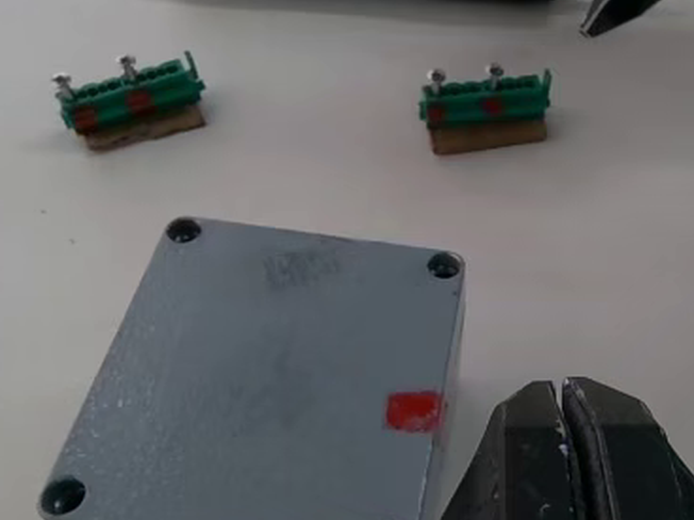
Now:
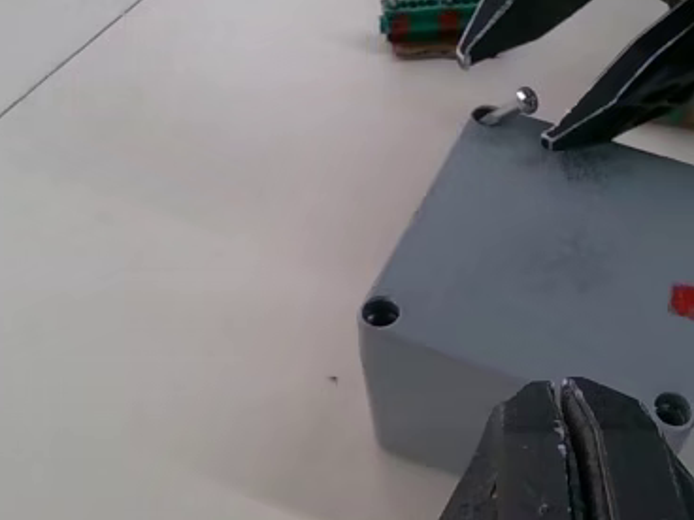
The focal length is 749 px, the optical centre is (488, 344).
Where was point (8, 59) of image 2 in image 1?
out of view
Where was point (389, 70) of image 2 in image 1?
[87, 168]
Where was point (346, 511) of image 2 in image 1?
out of view
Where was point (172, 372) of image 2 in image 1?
out of view
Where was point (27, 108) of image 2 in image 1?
out of view
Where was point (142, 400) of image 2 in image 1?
out of view
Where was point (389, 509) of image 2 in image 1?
out of view
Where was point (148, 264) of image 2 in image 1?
out of view
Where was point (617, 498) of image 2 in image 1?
on the gripper
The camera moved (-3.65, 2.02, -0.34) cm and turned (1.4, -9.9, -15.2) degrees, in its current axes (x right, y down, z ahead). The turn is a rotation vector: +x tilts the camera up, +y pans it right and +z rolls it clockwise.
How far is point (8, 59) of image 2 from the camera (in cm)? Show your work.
In image 1: out of view, so can't triangulate
Depth by eye ≈ 27.6 cm
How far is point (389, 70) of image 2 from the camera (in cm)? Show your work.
In image 1: (87, 168)
Lens distortion: small
With the camera's turn undone = (87, 168) rotated by (-1.4, 9.9, 15.2) degrees = (293, 123)
Parallax in x = 293 − 389 = -96 px
Pixels from centre = 293 − 488 = -195 px
Depth = (focal length × move right − pixels from centre × move ahead) / parallax = (749 × (-3.65) − (-195) × (-0.34)) / (-96) = (-2733.85 − 66.3) / (-96) = -2800.15 / (-96) = 29.2 cm
